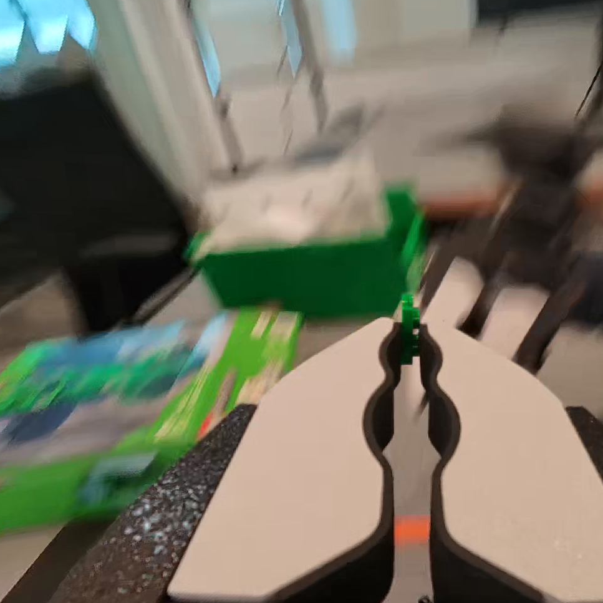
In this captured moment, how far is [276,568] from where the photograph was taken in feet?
0.214

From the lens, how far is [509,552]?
0.061 m

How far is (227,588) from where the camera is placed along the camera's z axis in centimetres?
6.4

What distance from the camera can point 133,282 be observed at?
1.229 metres

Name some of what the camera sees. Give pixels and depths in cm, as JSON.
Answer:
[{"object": "green box", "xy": [84, 416], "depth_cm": 50.3}, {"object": "green bin", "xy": [311, 274], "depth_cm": 68.1}]

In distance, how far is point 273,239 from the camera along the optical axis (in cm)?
69.0

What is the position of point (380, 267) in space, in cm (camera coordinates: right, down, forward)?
(10.9, -4.0, 64.5)

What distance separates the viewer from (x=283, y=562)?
66mm

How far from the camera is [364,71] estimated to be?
4087mm

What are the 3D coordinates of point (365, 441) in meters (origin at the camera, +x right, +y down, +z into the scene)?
(0.012, 0.025, 0.085)

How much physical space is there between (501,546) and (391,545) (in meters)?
0.016

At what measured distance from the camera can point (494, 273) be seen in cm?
30.0
